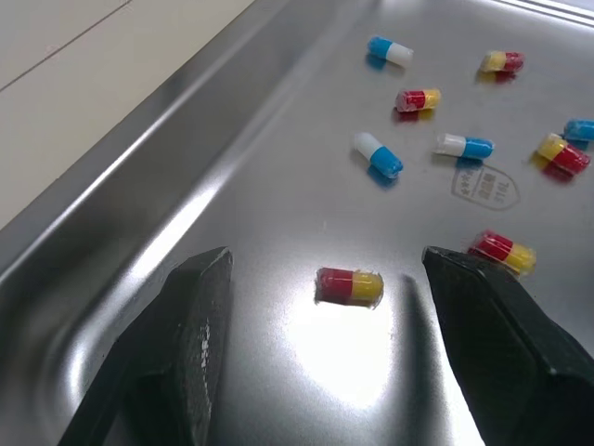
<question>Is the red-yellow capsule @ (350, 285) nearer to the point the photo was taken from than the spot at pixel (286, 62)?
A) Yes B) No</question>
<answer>A) Yes</answer>
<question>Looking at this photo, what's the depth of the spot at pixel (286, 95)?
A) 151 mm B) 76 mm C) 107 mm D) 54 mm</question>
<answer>A) 151 mm</answer>
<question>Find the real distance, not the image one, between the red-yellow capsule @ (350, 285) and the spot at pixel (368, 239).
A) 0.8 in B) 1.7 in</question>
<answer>A) 0.8 in</answer>
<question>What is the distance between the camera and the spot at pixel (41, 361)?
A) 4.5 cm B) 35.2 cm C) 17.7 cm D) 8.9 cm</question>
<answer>D) 8.9 cm</answer>
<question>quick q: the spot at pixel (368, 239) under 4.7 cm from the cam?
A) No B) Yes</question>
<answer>A) No</answer>
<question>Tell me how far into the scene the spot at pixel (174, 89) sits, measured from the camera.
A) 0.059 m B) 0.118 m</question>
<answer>B) 0.118 m</answer>
